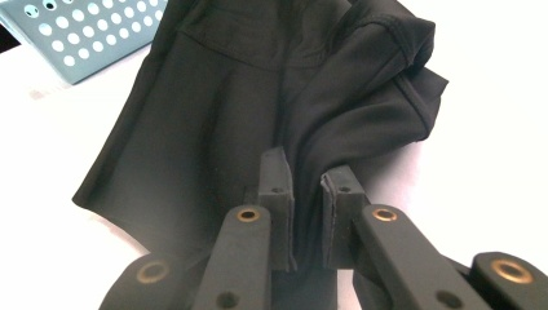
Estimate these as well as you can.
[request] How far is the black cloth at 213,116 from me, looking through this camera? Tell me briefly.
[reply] It's 170 millimetres away.
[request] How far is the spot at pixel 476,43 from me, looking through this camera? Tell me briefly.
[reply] It's 245 millimetres away.
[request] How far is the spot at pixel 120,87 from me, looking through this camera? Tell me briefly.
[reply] It's 270 millimetres away.
